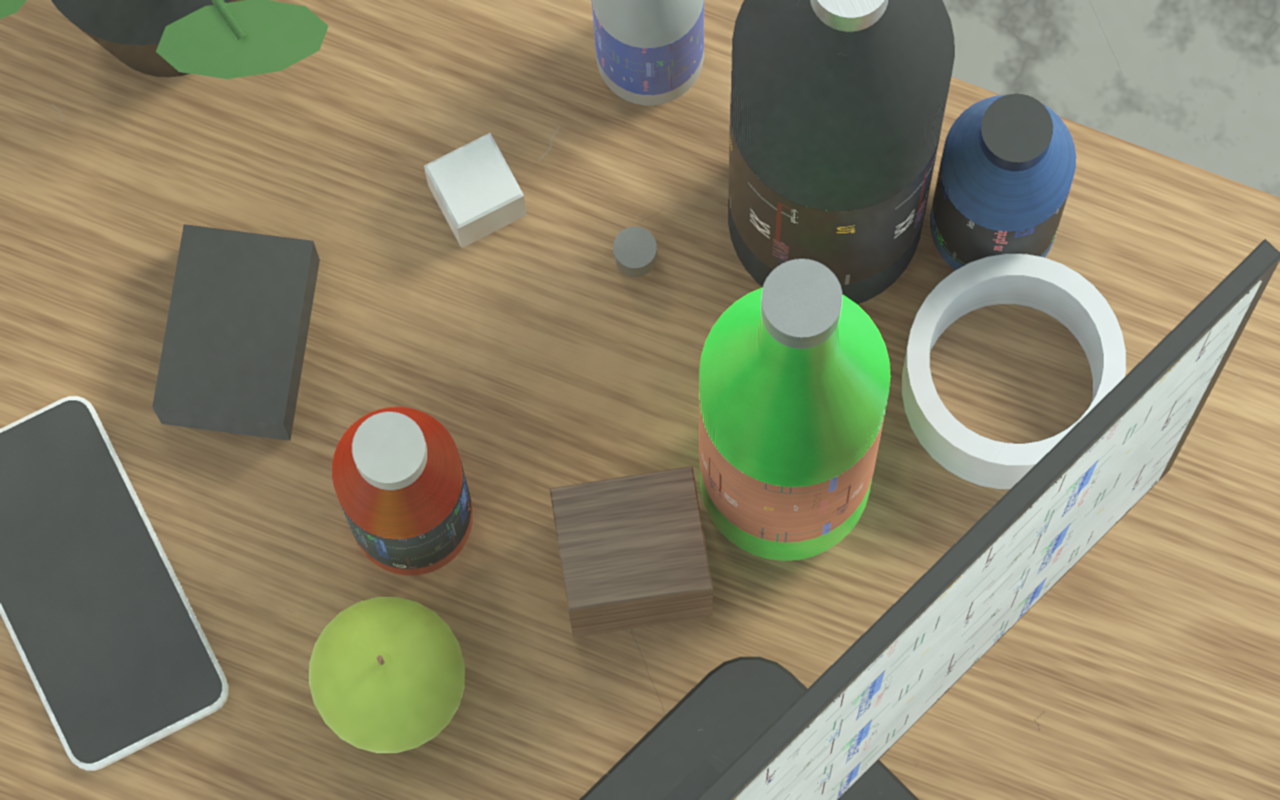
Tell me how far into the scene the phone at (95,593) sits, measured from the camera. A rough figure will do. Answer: Its depth is about 1.7 m.
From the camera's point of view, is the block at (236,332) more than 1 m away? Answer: yes
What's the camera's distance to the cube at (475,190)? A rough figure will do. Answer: About 1.7 m.
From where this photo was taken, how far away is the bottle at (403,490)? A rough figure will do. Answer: Approximately 1.6 m.
